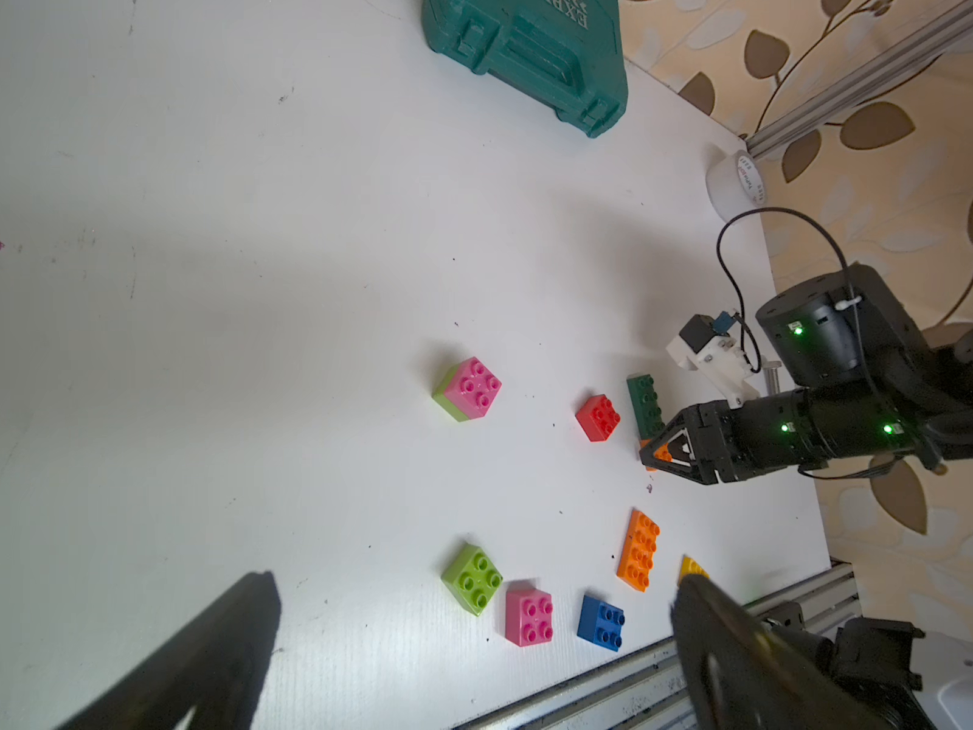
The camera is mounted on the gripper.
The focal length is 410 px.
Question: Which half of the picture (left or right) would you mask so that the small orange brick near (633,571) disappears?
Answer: right

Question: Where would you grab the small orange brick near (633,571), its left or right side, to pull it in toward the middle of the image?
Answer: left

